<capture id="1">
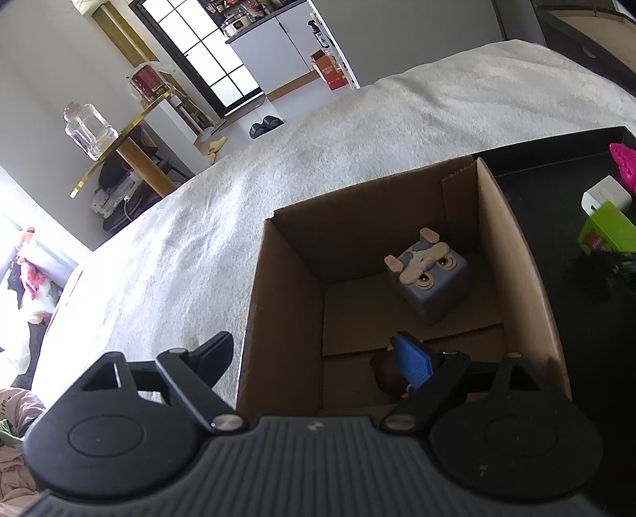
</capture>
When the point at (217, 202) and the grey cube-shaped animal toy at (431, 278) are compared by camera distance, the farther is the point at (217, 202).
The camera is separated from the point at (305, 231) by 20.1 centimetres.
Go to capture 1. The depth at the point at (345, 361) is 20.2 centimetres.
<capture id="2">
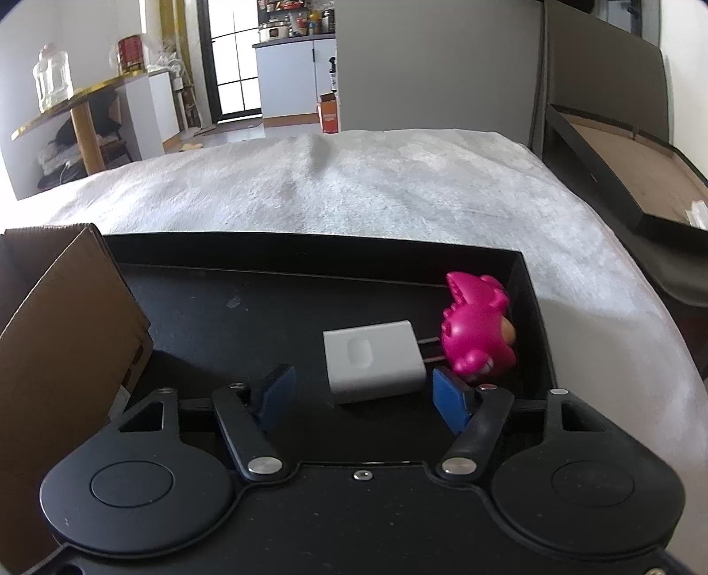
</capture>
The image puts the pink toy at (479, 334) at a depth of 13.9 centimetres.
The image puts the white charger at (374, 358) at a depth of 14.4 centimetres.
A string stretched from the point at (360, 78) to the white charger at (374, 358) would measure 132.8 centimetres.
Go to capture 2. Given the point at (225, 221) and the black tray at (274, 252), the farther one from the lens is the point at (225, 221).
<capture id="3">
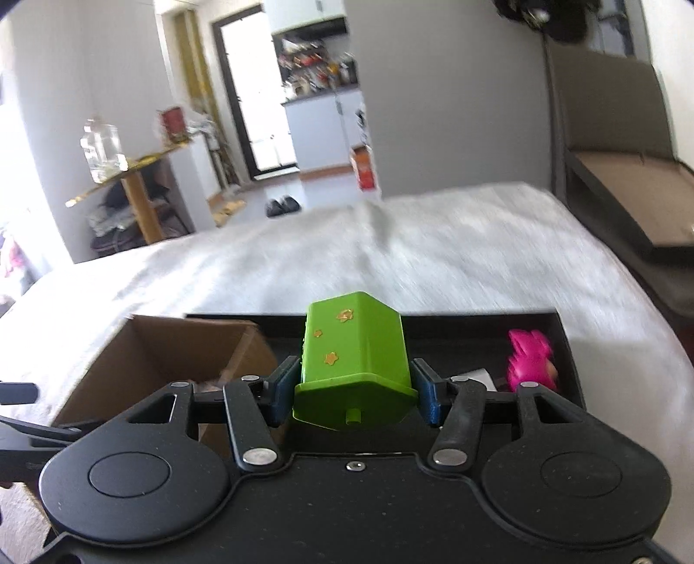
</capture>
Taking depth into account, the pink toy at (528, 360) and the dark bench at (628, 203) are 39.0 centimetres apart.
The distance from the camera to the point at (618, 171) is 44.5 centimetres.
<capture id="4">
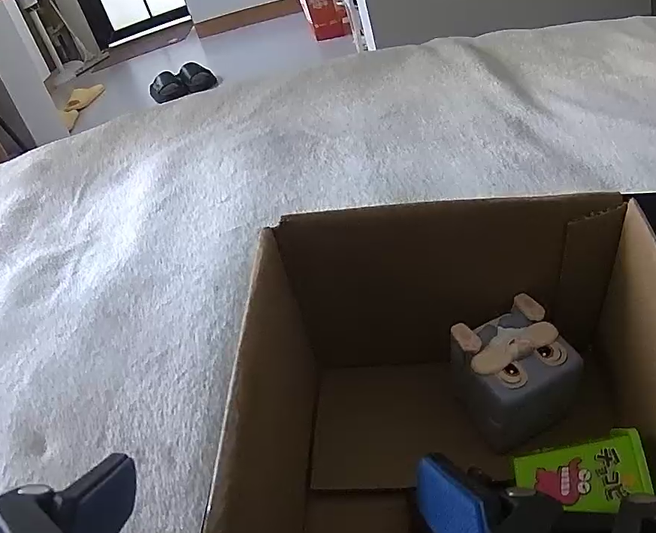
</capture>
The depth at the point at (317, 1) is 187.8 centimetres.
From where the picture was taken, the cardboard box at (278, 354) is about 19.7 centimetres away.
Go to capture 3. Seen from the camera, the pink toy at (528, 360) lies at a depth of 20.0 centimetres.
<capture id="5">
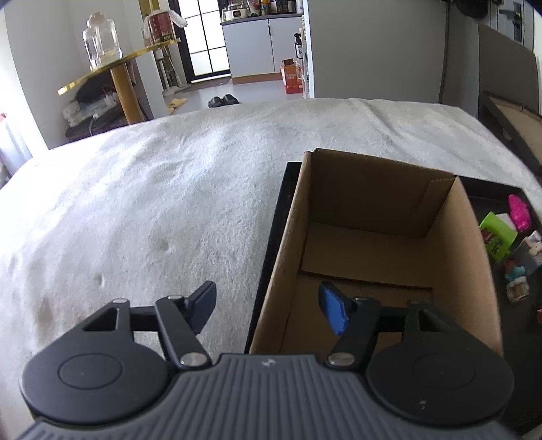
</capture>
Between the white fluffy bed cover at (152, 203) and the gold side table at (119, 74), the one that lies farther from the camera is the gold side table.
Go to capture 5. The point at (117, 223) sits 32.1 centimetres from the camera.
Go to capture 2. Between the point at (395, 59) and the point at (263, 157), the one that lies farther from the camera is the point at (395, 59).
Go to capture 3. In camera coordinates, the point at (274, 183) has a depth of 274.6 centimetres.
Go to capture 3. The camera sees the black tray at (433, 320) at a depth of 26.2 centimetres.
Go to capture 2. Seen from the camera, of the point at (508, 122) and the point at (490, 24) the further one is the point at (508, 122).
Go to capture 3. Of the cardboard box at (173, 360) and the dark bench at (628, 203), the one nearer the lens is the cardboard box.
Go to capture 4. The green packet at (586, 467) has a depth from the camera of 15.9 centimetres.
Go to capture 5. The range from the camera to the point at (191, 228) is 29.1 centimetres.
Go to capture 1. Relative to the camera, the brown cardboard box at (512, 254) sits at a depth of 11.9 centimetres.
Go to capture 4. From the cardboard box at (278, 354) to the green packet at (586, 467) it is 11.4 centimetres.
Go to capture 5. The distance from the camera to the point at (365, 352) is 6.1 centimetres.
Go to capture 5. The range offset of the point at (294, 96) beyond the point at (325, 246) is 156.5 centimetres.
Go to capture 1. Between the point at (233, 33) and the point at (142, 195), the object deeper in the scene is the point at (233, 33).
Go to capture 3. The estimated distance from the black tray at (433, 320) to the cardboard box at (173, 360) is 22.7 centimetres.
